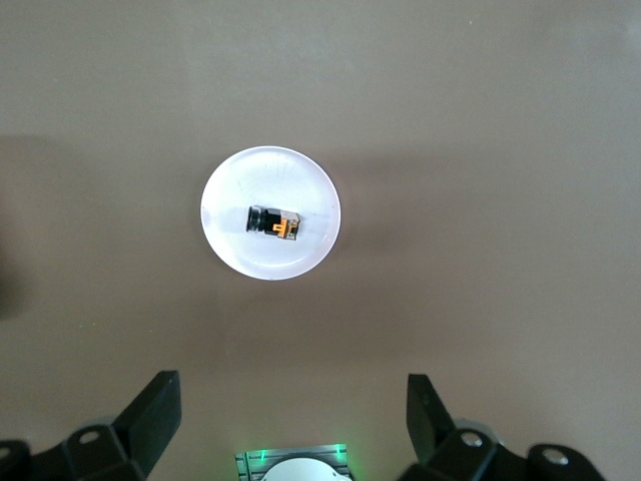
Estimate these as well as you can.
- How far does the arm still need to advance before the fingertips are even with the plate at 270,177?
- 36.8 centimeters
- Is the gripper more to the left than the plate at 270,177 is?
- nope
